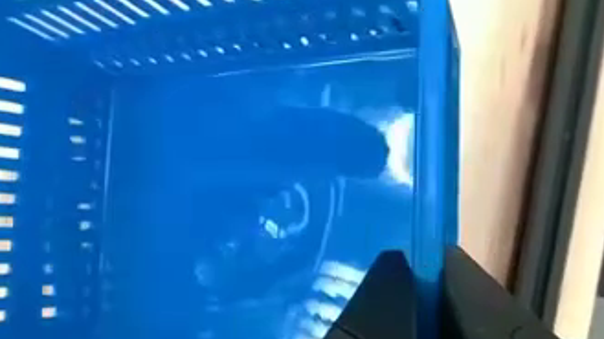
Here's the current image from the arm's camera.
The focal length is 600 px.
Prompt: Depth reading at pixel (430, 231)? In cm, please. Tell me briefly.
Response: 10.0 cm.

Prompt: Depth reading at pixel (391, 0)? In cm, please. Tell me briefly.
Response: 15.3 cm.

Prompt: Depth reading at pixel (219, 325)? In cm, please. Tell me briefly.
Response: 19.2 cm.

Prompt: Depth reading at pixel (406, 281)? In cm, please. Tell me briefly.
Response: 9.0 cm.

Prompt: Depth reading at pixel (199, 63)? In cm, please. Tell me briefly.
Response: 20.0 cm.

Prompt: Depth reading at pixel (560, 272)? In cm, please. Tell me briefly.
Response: 29.5 cm.

